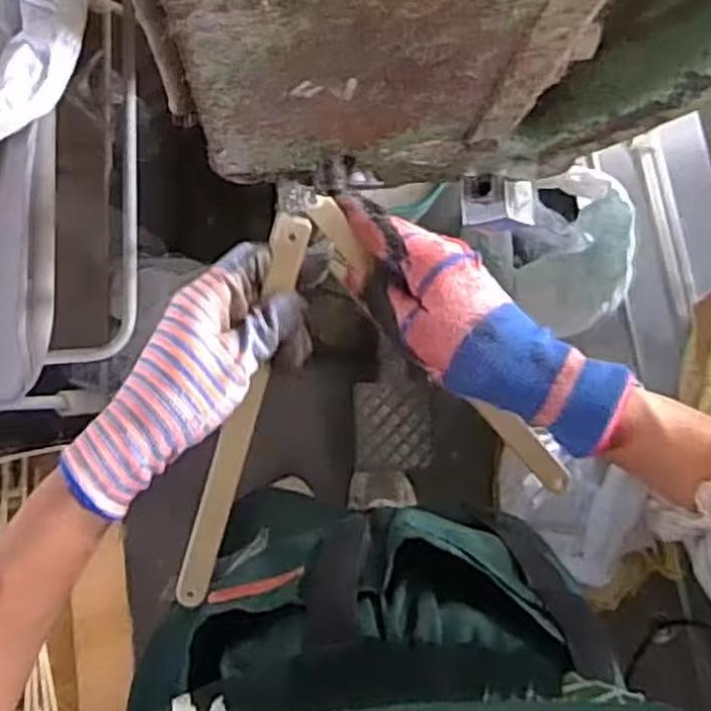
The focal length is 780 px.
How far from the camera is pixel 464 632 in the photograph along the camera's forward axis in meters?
0.503

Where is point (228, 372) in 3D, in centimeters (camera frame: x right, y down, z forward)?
(-6.7, 0.7, 40.6)

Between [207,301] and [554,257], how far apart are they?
1204 mm

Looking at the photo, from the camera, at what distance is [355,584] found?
529mm

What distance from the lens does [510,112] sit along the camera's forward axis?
0.216 metres

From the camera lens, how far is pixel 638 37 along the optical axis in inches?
9.18

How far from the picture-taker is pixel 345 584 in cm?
53.3

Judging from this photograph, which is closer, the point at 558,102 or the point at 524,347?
the point at 558,102

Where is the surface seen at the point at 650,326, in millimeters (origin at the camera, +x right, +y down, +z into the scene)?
(595, -72, 1637)

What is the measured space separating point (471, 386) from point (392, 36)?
0.246 metres

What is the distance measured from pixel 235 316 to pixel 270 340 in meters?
0.024

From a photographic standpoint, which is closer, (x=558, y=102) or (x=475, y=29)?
(x=475, y=29)

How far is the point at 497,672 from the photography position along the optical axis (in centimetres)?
41.9

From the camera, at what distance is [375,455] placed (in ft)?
4.797

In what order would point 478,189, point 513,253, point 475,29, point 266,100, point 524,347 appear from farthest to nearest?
1. point 513,253
2. point 524,347
3. point 478,189
4. point 266,100
5. point 475,29

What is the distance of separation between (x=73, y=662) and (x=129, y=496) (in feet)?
3.380

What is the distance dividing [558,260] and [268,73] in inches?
54.82

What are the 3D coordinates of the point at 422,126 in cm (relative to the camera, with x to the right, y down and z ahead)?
(2.0, -6.8, 22.4)

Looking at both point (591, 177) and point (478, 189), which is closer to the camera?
point (478, 189)

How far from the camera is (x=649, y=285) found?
161.3cm

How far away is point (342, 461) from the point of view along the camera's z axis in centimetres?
152.4

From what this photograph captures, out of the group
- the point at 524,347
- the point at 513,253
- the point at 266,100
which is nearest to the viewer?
the point at 266,100

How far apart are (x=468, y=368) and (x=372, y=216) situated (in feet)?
0.334
